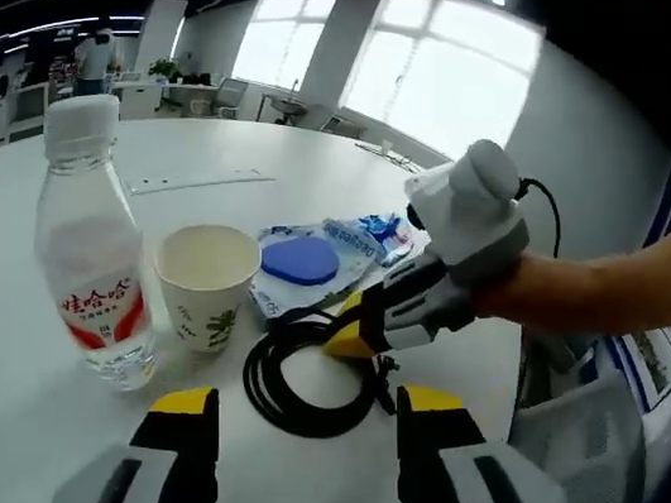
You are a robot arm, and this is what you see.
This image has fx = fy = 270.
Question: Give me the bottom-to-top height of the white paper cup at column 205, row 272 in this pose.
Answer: Roughly 81 millimetres.

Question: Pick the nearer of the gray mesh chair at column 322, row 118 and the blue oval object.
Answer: The blue oval object.

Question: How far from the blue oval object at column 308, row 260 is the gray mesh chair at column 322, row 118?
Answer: Roughly 1460 millimetres.

